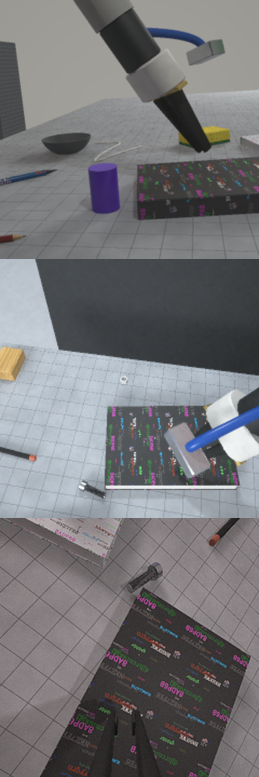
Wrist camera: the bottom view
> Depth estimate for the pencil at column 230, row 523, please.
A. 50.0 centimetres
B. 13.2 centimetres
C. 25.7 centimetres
C. 25.7 centimetres
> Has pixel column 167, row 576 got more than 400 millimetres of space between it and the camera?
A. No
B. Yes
A. No
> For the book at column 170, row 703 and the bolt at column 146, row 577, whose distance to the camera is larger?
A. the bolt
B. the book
A. the bolt
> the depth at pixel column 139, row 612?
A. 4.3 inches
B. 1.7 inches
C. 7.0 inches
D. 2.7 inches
C. 7.0 inches
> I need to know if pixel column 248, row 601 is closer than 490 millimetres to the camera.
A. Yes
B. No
A. Yes
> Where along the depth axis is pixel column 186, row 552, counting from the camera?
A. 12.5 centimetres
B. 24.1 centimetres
B. 24.1 centimetres
